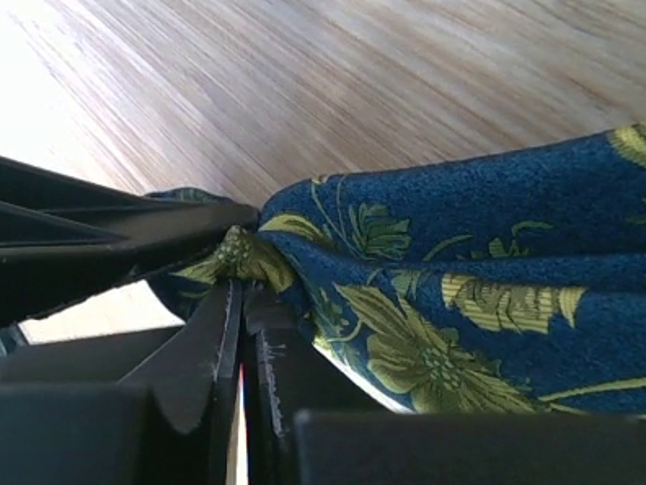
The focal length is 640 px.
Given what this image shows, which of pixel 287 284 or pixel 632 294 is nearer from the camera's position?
pixel 632 294

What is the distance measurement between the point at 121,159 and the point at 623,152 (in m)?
0.166

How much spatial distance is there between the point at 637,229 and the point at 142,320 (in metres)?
0.197

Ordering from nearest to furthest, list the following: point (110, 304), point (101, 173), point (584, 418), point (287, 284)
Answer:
point (584, 418), point (287, 284), point (101, 173), point (110, 304)

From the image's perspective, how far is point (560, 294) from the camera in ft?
0.299

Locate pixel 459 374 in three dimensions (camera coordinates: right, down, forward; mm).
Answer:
(22, 22, 109)

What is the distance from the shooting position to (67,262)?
4.50 inches

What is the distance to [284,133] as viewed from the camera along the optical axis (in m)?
0.142

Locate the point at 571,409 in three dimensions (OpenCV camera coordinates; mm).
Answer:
(36, 24, 97)

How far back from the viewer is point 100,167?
22.6 cm

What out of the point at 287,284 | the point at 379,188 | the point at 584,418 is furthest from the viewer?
the point at 287,284

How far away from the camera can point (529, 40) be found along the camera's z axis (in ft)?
0.311

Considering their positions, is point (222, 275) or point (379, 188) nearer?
point (379, 188)

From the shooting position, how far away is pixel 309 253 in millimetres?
128

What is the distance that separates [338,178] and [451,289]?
0.034 metres

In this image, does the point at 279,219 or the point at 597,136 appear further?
the point at 279,219

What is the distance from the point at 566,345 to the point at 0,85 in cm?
28.0

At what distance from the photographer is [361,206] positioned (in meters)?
0.120

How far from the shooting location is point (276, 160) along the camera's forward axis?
14.8 centimetres

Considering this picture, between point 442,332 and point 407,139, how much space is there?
3.5 centimetres

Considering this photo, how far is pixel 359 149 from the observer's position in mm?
127

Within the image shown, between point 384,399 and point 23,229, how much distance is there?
0.087 metres

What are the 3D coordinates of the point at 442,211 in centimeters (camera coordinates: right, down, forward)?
(1.9, -0.5, 10.7)
